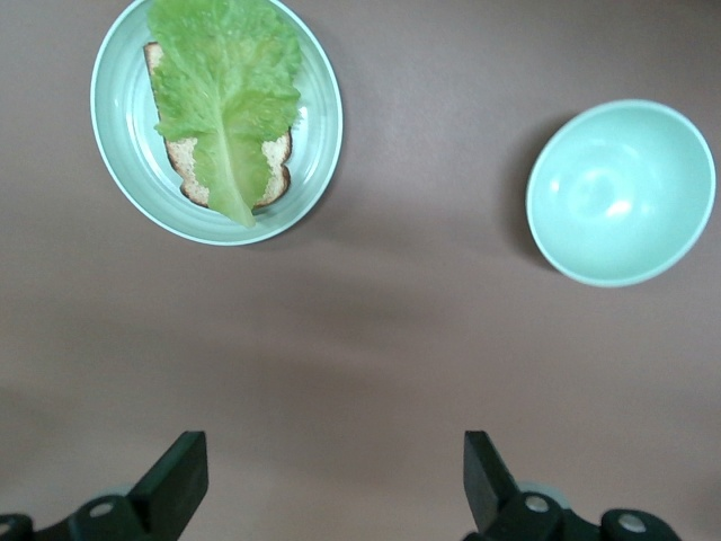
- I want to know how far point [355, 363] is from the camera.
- around 42.1 centimetres
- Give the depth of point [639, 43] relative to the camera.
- around 34.0 centimetres
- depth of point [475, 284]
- around 39.7 centimetres
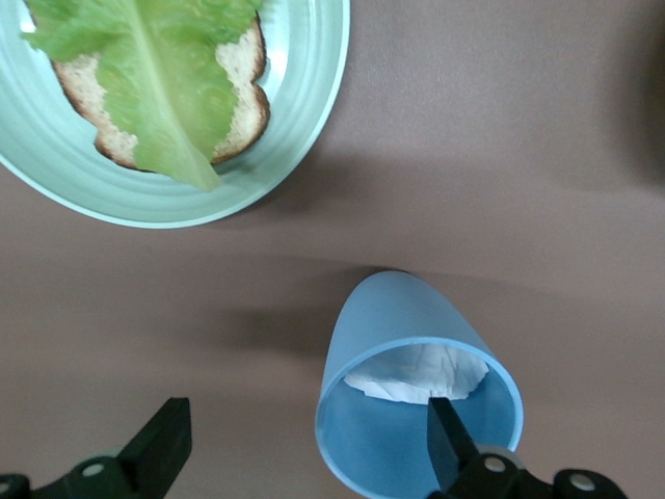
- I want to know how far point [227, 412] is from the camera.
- around 27.7 centimetres
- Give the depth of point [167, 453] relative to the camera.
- around 13.0 centimetres
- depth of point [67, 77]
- around 19.5 centimetres
